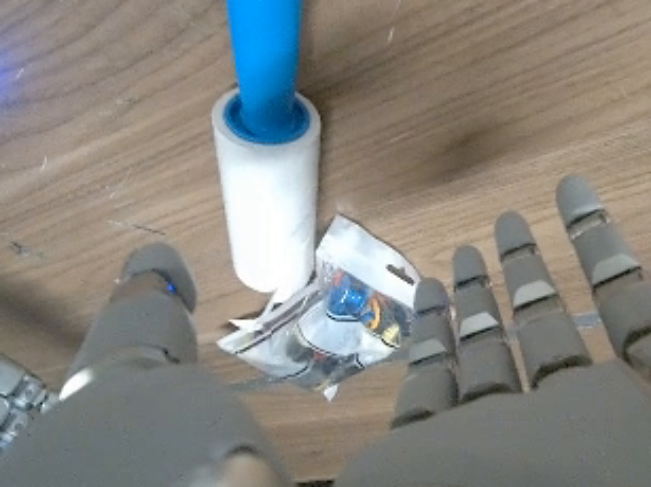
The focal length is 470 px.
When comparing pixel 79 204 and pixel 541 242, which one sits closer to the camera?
pixel 541 242

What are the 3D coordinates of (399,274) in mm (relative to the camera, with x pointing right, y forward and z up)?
(51, 313, -19)

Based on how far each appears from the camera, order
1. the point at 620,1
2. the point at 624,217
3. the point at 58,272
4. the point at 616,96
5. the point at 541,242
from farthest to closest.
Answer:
1. the point at 58,272
2. the point at 541,242
3. the point at 624,217
4. the point at 616,96
5. the point at 620,1

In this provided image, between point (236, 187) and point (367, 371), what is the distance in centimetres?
25.4

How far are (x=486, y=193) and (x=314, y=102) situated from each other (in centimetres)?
10.8

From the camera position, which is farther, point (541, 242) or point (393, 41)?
point (541, 242)

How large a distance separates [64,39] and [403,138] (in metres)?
0.171

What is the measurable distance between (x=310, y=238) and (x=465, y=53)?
12.3cm

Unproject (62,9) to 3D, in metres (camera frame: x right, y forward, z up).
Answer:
(-0.117, 0.254, 0.098)

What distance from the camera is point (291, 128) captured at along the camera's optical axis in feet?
0.769

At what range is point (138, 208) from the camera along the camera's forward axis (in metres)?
0.342

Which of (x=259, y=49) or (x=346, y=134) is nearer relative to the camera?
(x=259, y=49)

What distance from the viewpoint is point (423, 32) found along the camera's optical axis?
0.219 meters

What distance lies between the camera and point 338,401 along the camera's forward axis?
498 mm

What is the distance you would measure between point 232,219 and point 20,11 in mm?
127

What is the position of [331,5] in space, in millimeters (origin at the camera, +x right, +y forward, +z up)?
(5, 221, 97)

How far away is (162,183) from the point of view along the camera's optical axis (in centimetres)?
32.1

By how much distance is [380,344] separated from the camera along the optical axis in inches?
12.98

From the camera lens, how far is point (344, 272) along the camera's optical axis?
0.303 m

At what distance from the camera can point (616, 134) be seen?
225mm

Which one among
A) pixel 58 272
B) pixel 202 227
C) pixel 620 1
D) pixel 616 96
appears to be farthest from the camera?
pixel 58 272

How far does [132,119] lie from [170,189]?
0.047m

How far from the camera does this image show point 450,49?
0.220 m
